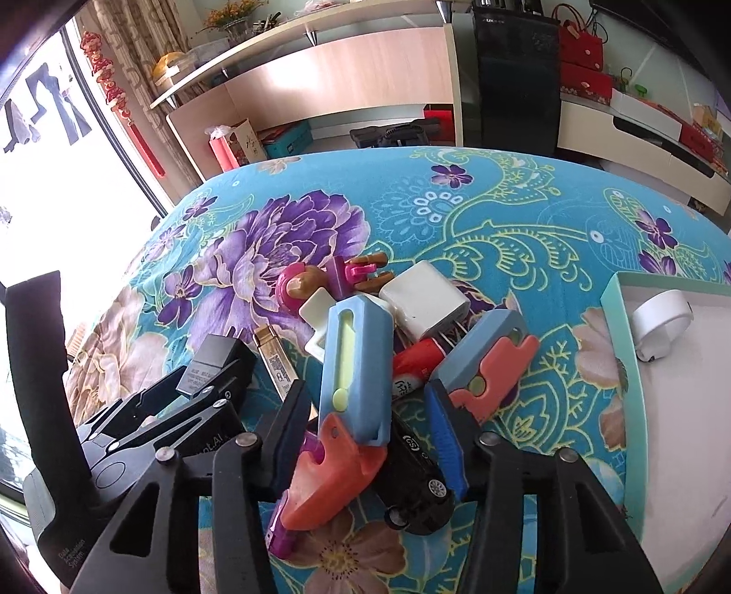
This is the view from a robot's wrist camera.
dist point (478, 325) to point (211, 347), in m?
About 0.174 metres.
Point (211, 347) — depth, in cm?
17.7 centimetres or so.
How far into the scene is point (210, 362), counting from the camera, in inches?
6.6 inches.
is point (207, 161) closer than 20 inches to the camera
no
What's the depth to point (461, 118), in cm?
Maybe 68.4 centimetres.
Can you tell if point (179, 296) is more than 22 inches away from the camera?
no
